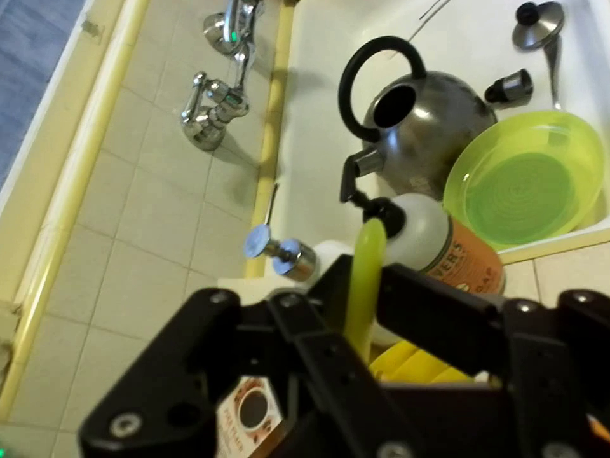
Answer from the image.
Depth comparison of the kettle at <436, 134> and the yellow-green spoon at <366, 279>: the farther is the kettle.
When the spot at <234, 286> and the spot at <588, 229> are compared by distance to the camera, the closer is the spot at <588, 229>.
Of the spot at <205, 64> and the spot at <546, 253>, the one farther from the camera is the spot at <205, 64>.
The spot at <428, 267> appears at a camera distance of 14 inches.
